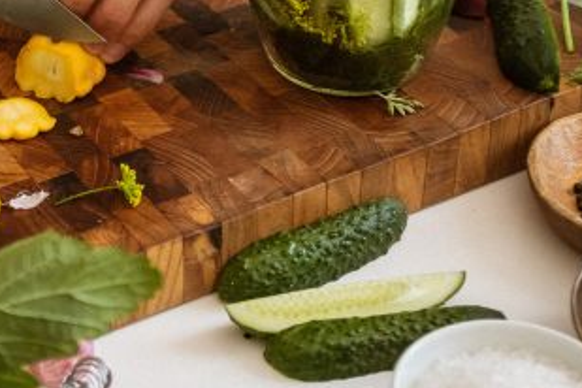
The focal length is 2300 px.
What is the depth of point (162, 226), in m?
1.075
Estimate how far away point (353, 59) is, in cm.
114.0
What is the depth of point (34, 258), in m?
0.868
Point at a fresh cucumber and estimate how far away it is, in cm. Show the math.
Position in the image: (345, 302)
Endpoints: (230, 319), (462, 283)
Size in pixels = sqrt((462 - 230)^2 + (319 - 283)^2) = 235 px
Real size: about 10.8 cm
Depth = focal length * real size / size in pixels = 2300 * 10.8 / 235 = 105.7 cm
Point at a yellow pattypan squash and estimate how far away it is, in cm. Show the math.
Position in the image: (57, 68)
Endpoints: (17, 63), (102, 76)
Size in pixels = sqrt((102 - 17)^2 + (76 - 63)^2) = 86 px
Real size: about 4.4 cm
Depth = focal length * real size / size in pixels = 2300 * 4.4 / 86 = 117.7 cm
